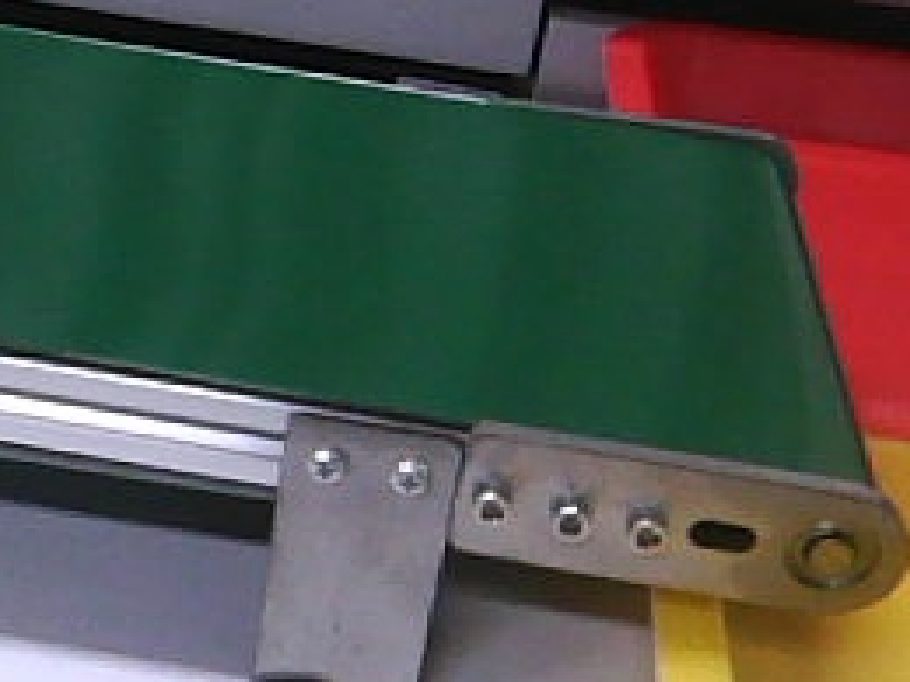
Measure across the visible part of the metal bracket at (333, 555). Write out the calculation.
True span ≈ 3.2 cm
Opposite edges: (276, 544), (437, 577)
Span in the image = √((437 - 276)² + (577 - 544)²) = 164 px
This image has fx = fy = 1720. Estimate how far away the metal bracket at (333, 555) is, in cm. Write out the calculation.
Depth = focal length × true span / span in the image = 1720 × 3.2 / 164 = 33.6 cm
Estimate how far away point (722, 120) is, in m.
0.611
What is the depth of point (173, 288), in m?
0.350
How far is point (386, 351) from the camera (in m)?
0.337
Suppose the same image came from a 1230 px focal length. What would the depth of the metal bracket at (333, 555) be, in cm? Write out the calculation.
Depth = focal length × true span / span in the image = 1230 × 3.2 / 164 = 24.0 cm
